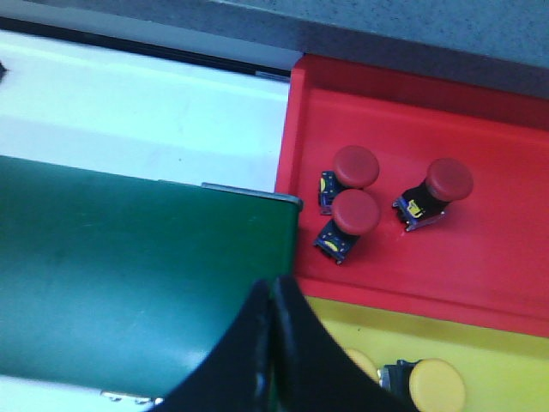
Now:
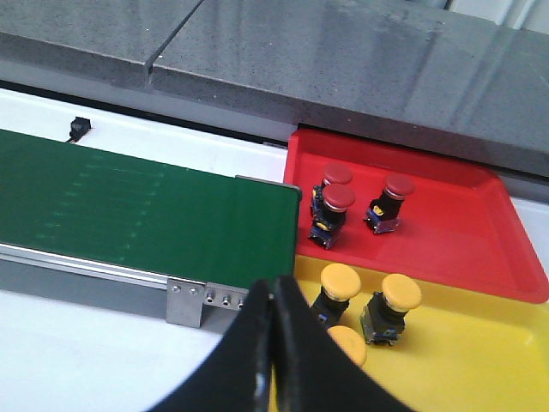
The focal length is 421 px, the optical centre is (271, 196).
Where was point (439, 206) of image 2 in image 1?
[502, 170]
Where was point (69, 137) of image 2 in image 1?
out of view
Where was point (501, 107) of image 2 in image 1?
out of view
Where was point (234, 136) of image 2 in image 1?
[213, 64]
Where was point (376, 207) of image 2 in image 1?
[412, 202]
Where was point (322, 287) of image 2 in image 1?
hidden
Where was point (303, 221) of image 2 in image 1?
[307, 219]
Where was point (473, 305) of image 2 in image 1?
[531, 351]
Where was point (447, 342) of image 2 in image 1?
[488, 405]
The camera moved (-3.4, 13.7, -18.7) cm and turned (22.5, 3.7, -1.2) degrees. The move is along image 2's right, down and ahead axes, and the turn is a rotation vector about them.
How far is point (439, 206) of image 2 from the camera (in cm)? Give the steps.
Same point in image 1: (502, 170)
Lens distortion: small
Without the rotation = (502, 170) rotated by (-22.5, -3.7, 1.2) degrees = (478, 344)
Disparity in y = 344 - 206 = 138 px
Pixels from centre = 344 - 196 = 148 px
Depth = (focal length * move down - pixels from centre * move ahead) / disparity = (421 * 13.7 - 148 * (-18.7)) / 138 = (5767.7 - (-2767.6)) / 138 = 8535.3 / 138 = 61.8 cm
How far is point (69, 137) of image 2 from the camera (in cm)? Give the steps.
Same point in image 1: out of view, so can't triangulate
Depth by eye ≈ 59.5 cm
